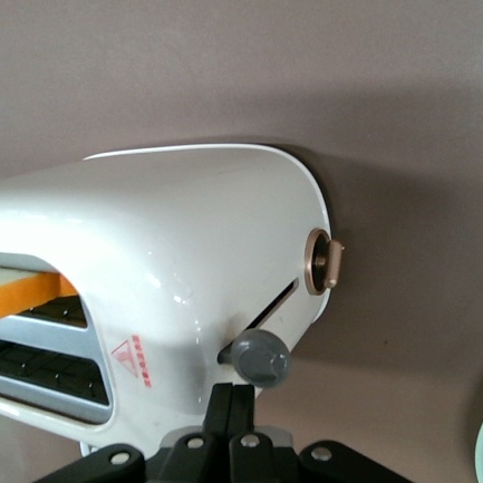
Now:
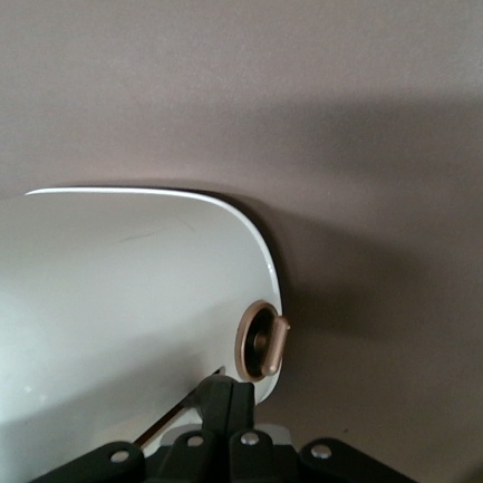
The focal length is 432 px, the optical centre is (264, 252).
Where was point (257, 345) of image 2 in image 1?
[318, 263]
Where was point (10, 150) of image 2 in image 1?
[59, 122]
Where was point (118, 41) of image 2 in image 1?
[171, 15]
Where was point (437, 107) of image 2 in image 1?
[460, 56]
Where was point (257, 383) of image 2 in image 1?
[317, 297]
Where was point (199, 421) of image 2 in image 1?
[288, 315]
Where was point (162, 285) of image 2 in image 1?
[254, 207]
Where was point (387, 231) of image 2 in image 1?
[419, 164]
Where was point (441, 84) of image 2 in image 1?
[463, 37]
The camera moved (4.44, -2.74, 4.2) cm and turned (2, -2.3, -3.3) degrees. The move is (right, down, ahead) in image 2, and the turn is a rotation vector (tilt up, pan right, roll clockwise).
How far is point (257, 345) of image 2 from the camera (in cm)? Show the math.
Same point in image 1: (318, 263)
Lens distortion: small
With the camera's turn undone = (318, 263) rotated by (-2, 2.3, 3.3) degrees = (335, 282)
Disparity in x = 335 − 257 = 78 px
Pixels from centre = 335 − 264 = 71 px
Depth = (focal length × move right − pixels from centre × move ahead) / disparity = (432 × 4.44 − 71 × 4.2) / 78 = (1918.08 − 298.2) / 78 = 1619.88 / 78 = 20.8 cm
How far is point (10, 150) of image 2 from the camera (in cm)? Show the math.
Same point in image 1: (59, 122)
Lens distortion: small
With the camera's turn undone = (59, 122) rotated by (-2, 2.3, 3.3) degrees = (89, 130)
Disparity in x = 89 − 10 = 79 px
Pixels from centre = 89 − 264 = -175 px
Depth = (focal length × move right − pixels from centre × move ahead) / disparity = (432 × 4.44 − (-175) × 4.2) / 79 = (1918.08 − (-735)) / 79 = 2653.08 / 79 = 33.6 cm
